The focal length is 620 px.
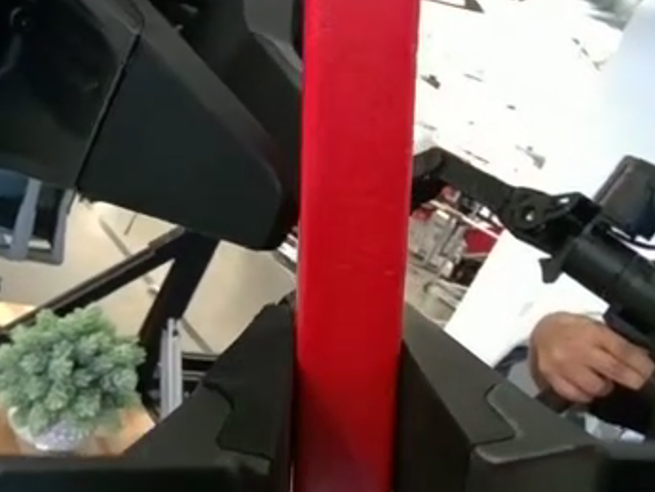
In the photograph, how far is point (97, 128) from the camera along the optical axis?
0.399 feet

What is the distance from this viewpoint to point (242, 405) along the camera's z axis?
2.72 inches

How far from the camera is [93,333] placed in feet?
1.94

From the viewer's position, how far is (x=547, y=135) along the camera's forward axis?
382.5 centimetres

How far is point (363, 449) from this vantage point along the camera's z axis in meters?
0.09

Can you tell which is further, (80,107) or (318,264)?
(80,107)

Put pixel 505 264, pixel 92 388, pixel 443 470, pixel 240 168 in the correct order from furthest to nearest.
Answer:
pixel 505 264, pixel 92 388, pixel 240 168, pixel 443 470

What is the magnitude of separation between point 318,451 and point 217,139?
0.06 m

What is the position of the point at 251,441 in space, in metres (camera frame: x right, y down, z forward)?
(-0.008, 0.019, 0.061)

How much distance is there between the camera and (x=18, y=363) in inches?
21.81

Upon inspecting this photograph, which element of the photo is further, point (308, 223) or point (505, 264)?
point (505, 264)

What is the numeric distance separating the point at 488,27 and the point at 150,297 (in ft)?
12.25

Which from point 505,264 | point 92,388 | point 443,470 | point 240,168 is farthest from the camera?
point 505,264

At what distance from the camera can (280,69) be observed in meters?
0.14

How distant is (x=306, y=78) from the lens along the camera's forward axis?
8.1 centimetres

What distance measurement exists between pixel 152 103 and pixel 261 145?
0.02 meters

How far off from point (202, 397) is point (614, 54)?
3.96m

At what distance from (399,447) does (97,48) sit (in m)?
0.09

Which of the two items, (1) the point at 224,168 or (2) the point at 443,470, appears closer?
(2) the point at 443,470

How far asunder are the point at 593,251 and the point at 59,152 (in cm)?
57.4

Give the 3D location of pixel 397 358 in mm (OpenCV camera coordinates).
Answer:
(10, 16, 87)

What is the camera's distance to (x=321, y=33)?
79mm

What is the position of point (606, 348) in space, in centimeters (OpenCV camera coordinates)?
(25.6, 9.4, 58.9)
